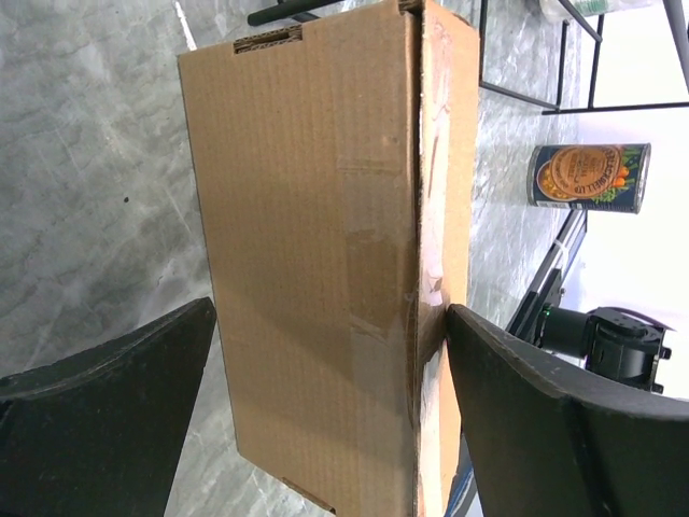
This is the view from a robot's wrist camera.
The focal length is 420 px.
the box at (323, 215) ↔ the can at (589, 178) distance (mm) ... 419
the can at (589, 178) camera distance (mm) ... 442
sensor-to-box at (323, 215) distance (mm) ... 127
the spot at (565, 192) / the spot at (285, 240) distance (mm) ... 422
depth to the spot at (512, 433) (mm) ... 88
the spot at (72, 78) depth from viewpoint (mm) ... 130
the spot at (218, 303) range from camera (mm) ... 176
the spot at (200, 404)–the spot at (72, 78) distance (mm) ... 135
